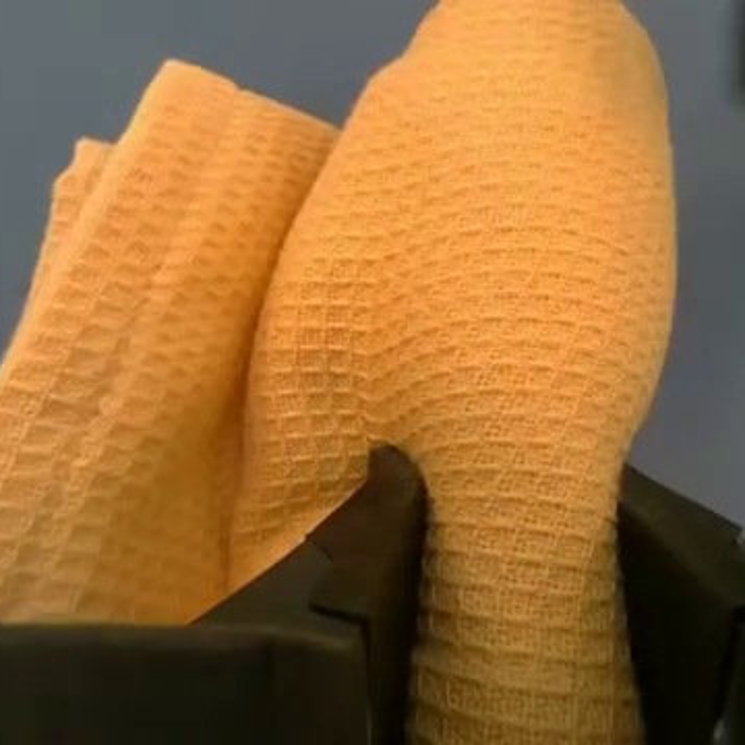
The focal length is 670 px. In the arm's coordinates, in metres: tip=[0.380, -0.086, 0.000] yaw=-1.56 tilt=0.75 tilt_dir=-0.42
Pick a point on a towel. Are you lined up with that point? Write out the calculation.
Towel: at (474, 311)
Going straight down, the gripper lands at: (500, 498)
Offset right in the image ≈ -0.015 m
Offset up in the image ≈ 0.020 m
Image right, in the arm's axes = (cos(yaw), sin(yaw)) = (cos(-1.56), sin(-1.56)) = (0.011, -1.000)
Image up, in the arm's axes = (-sin(yaw), cos(yaw)) = (1.000, 0.011)
Move = offset right · image right + offset up · image up = -0.015 · (0.011, -1.000) + 0.020 · (1.000, 0.011) = (0.020, 0.015) m
Goal = tip + move = (0.380, -0.086) + (0.020, 0.015) = (0.400, -0.071) m
Distance to move = √(0.020² + 0.015²) = 0.025 m
Lined up (within 0.02 m)? 0.025 ≥ 0.02, so no
